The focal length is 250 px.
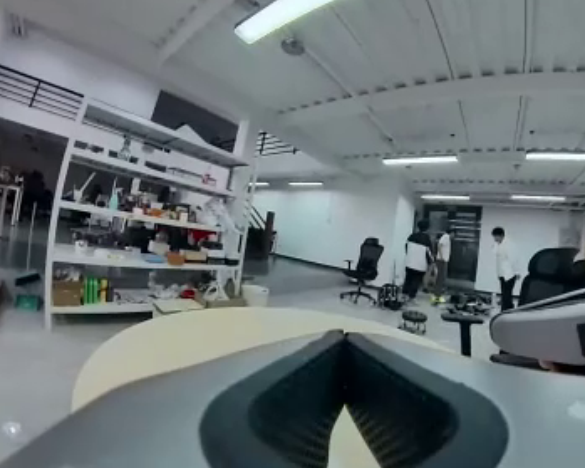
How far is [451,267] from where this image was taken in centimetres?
508.6

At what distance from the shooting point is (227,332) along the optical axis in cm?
78.8

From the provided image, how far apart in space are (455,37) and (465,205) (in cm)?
438.6

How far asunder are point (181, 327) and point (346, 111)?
302.5 cm

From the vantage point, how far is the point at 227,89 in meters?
3.130

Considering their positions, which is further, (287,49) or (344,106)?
(344,106)

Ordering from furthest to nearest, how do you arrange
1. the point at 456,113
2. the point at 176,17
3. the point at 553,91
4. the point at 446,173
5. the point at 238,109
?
the point at 446,173 > the point at 238,109 > the point at 456,113 > the point at 176,17 > the point at 553,91

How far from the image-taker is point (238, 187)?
130.77 inches

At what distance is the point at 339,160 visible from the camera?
4.929 metres

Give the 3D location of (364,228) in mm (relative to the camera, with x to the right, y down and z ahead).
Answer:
(1553, -99, 5303)

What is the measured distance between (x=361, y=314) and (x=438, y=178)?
3.450m

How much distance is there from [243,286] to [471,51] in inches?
134.13

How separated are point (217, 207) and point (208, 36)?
183.6cm

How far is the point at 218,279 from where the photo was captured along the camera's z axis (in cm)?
331.3

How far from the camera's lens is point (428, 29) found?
1490 millimetres

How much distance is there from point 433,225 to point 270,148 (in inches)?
166.99

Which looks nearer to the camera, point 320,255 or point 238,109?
point 238,109

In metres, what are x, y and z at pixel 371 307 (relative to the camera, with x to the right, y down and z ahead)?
(1.306, 1.280, 4.088)

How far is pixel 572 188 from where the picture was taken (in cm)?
321.1

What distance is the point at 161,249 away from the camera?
2.664 metres

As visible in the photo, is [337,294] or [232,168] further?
[337,294]

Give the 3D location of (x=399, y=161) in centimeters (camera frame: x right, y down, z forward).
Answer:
(168.9, -114.9, 365.0)

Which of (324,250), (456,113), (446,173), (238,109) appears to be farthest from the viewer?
(324,250)
